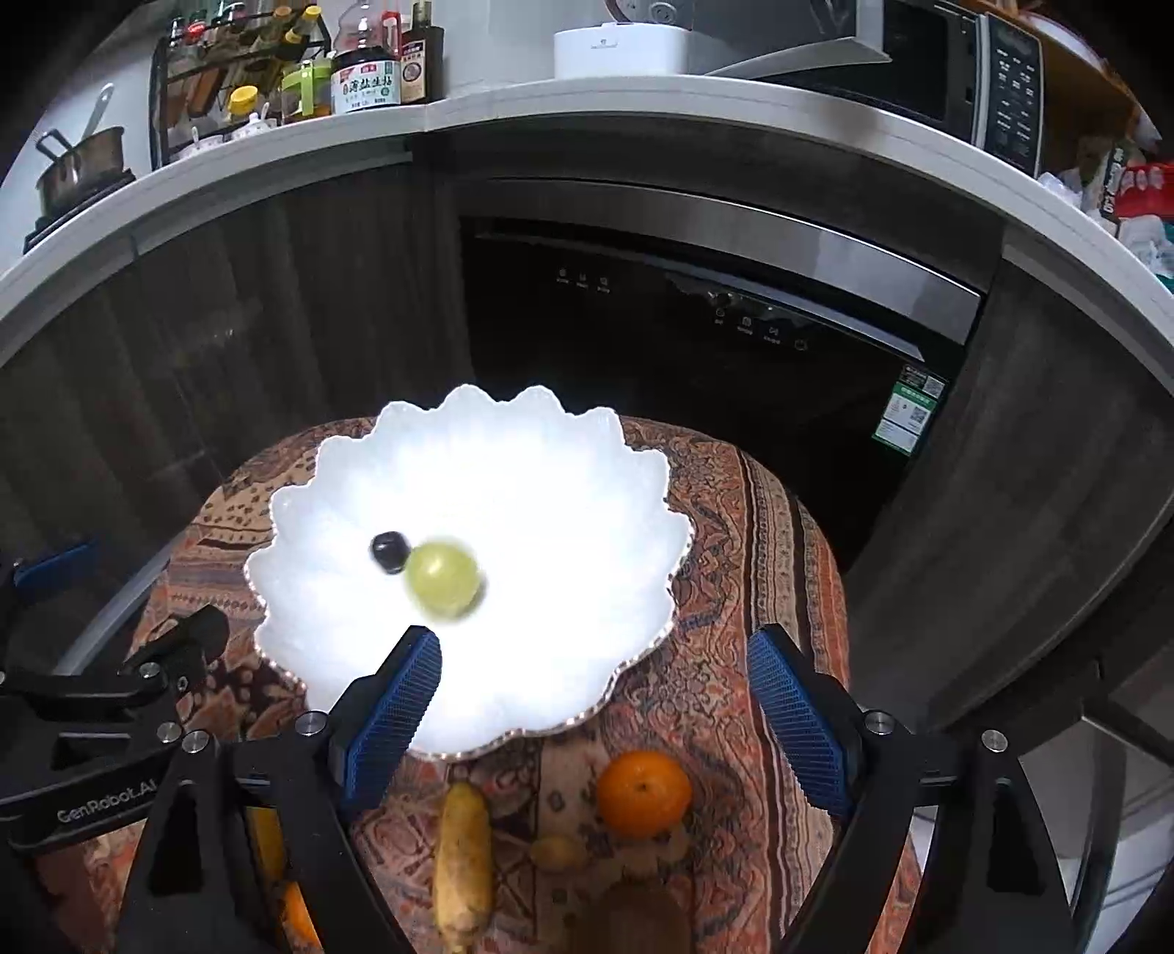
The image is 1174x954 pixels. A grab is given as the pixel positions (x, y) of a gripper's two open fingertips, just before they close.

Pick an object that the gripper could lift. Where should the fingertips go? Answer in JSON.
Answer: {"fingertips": [[550, 889], [562, 818]]}

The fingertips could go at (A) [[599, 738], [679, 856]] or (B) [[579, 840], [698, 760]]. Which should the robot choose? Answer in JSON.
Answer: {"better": "B", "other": "blocked"}

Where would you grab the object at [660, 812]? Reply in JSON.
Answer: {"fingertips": [[583, 839], [690, 754]]}

